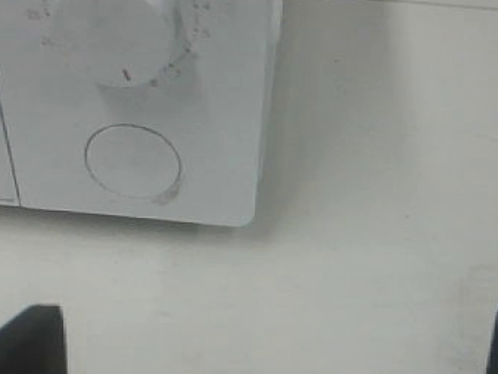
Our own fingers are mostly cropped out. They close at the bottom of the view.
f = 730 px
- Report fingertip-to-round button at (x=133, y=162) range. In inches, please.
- 6.6 inches
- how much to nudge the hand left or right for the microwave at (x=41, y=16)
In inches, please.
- left 2.9 inches
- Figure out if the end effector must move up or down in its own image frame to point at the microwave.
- up
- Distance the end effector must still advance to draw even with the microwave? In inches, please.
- 5.5 inches
